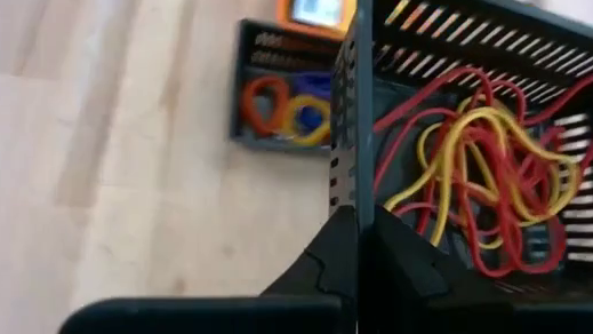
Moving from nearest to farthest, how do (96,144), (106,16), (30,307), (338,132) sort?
(338,132) < (30,307) < (96,144) < (106,16)

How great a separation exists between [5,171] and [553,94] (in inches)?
14.69

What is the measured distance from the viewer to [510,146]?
0.573 feet

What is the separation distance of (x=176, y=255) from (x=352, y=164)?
0.244 metres

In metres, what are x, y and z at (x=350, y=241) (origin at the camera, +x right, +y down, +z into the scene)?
(0.012, 0.016, 0.079)

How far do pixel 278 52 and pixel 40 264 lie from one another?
0.253m

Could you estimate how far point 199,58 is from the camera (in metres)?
0.356

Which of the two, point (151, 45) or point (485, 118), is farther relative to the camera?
point (151, 45)

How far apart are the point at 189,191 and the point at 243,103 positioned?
0.304 feet

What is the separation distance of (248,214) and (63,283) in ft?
0.471

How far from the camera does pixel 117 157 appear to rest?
12.38 inches

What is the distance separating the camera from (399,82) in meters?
0.180

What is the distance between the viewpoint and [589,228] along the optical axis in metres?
0.183

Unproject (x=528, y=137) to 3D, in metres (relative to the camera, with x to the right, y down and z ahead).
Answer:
(0.116, -0.014, 0.175)

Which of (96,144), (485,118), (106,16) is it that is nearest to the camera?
(485,118)

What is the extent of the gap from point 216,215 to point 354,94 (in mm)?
240

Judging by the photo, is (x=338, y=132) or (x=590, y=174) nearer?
(x=338, y=132)

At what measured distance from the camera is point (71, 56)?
0.326 meters

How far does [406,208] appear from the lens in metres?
0.161

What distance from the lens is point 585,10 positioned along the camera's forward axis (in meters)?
0.517

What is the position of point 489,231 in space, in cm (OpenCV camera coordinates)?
(9.4, 3.1, 17.3)

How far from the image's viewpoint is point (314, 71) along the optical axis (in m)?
0.368

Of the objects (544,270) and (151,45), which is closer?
(544,270)
